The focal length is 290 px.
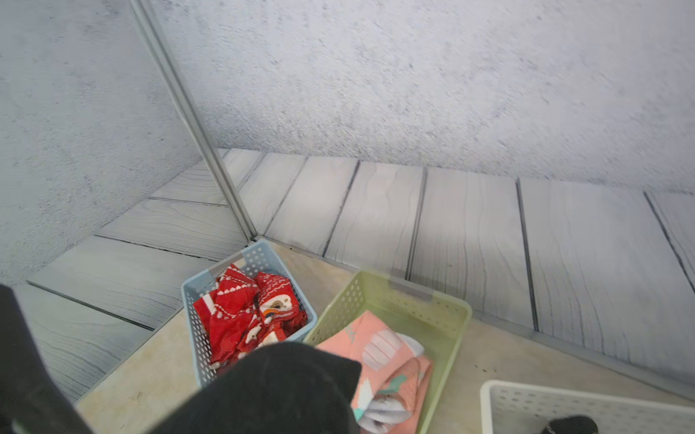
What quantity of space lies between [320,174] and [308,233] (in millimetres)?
173

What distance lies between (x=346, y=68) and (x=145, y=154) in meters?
0.470

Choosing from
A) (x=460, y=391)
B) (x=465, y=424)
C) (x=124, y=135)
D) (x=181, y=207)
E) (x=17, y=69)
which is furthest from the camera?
(x=181, y=207)

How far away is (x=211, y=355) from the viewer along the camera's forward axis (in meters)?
0.499

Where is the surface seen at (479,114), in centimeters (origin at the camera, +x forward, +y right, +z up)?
(39.0, 16.7, 11.9)

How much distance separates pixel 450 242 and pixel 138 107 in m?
0.661

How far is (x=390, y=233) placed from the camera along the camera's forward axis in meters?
0.571

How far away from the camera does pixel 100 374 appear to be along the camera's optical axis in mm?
578

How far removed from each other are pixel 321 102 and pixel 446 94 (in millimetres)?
201

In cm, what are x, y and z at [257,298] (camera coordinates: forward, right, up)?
(56.1, -18.3, -15.6)

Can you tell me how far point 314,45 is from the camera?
1.475 ft

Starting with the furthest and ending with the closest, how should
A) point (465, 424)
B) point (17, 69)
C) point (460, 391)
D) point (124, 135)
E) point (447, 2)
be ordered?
1. point (124, 135)
2. point (17, 69)
3. point (460, 391)
4. point (465, 424)
5. point (447, 2)

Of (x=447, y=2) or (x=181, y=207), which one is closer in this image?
(x=447, y=2)

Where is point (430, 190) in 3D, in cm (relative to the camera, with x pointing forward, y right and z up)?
(48.2, 13.4, 3.7)

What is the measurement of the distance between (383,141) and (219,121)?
39.6 centimetres

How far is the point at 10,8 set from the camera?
448 mm

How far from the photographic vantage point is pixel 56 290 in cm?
51.3

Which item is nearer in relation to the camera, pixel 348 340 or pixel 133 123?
pixel 348 340

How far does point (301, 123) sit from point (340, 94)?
0.102 metres

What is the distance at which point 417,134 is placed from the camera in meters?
0.446

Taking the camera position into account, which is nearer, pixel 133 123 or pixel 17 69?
pixel 17 69

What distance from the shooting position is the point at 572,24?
312 mm

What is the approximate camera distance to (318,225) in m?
0.669
